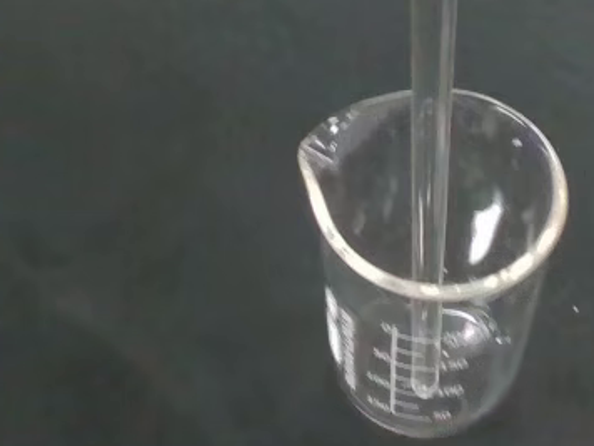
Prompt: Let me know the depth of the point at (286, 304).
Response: 365 millimetres

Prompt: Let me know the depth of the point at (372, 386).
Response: 311 millimetres

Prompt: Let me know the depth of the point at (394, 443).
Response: 331 millimetres

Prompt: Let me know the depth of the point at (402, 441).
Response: 331 millimetres

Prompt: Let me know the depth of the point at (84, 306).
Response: 369 millimetres

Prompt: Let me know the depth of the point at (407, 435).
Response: 331 millimetres

